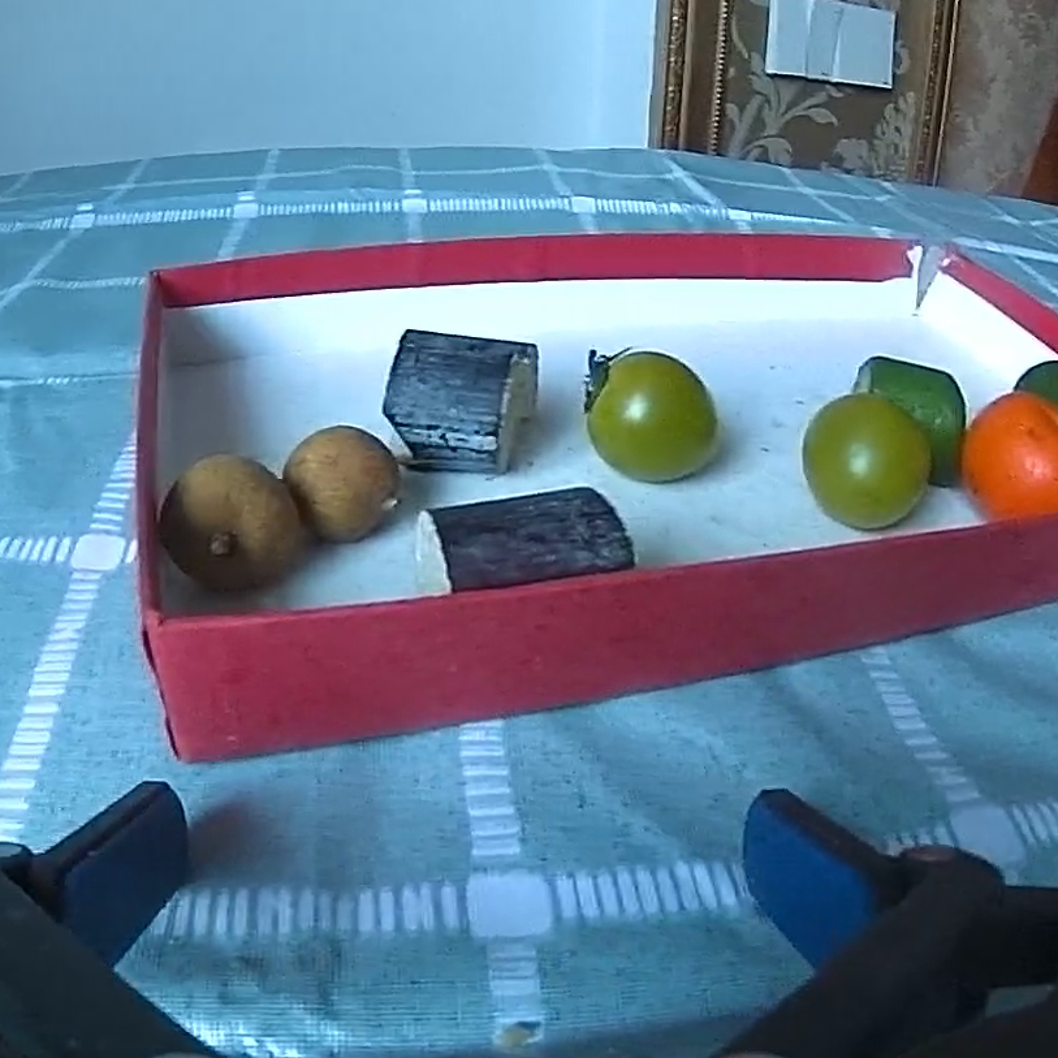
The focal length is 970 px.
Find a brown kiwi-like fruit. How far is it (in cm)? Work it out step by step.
Location: (232, 519)
Edges: (176, 481), (289, 571)
Size in the image = sqrt((289 - 176)**2 + (571 - 481)**2) = 144 px
Actual size ~ 3.0 cm
Distance from the camera = focal length * actual size / size in the image = 970 * 3.0 / 144 = 20.2 cm
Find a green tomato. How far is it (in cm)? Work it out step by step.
Location: (651, 419)
Edges: (586, 416), (716, 416)
Size in the image = 716 - 586 = 130 px
Actual size ~ 3.3 cm
Distance from the camera = focal length * actual size / size in the image = 970 * 3.3 / 130 = 24.6 cm
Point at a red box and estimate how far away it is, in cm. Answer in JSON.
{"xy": [253, 349], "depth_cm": 30.0}
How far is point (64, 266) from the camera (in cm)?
40.1
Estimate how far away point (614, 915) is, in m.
0.144
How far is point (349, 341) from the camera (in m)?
0.307
